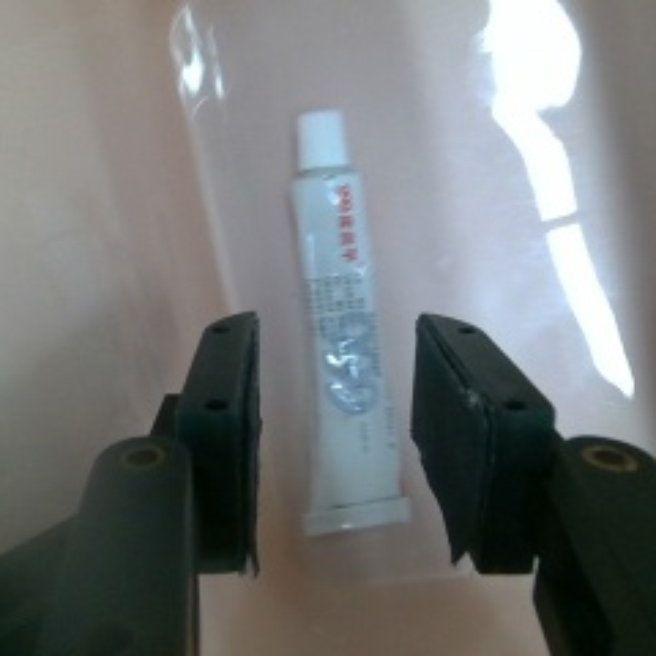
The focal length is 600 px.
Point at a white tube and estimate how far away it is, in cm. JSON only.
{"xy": [343, 329], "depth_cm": 19.4}
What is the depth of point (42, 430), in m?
0.078
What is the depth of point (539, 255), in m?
0.180
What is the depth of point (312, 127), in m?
0.187
